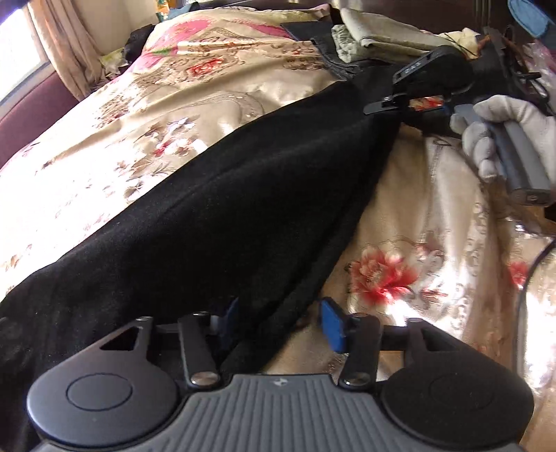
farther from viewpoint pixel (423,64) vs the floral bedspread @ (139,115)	The floral bedspread @ (139,115).
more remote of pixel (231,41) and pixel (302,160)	Pixel (231,41).
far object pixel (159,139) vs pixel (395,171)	Pixel (159,139).
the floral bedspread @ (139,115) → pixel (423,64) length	501 mm.
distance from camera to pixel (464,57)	143 mm.
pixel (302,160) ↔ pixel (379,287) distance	117 mm.
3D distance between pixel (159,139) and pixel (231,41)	478 mm.
